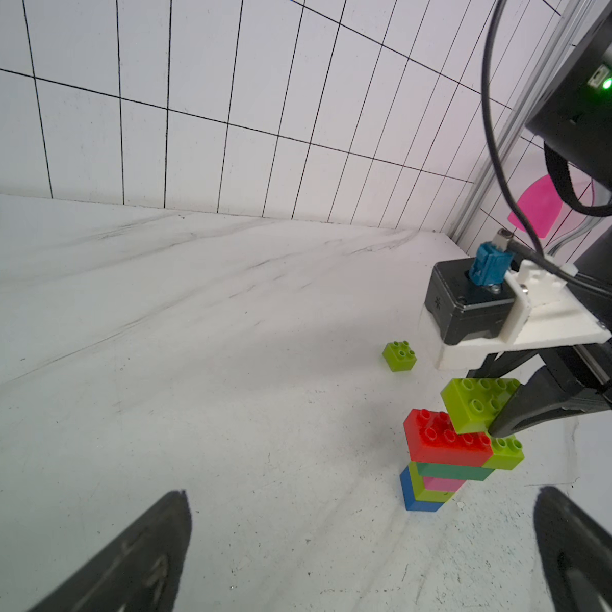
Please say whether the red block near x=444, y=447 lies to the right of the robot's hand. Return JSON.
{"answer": true}

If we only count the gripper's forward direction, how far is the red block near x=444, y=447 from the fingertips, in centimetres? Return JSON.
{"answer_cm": 11.8}

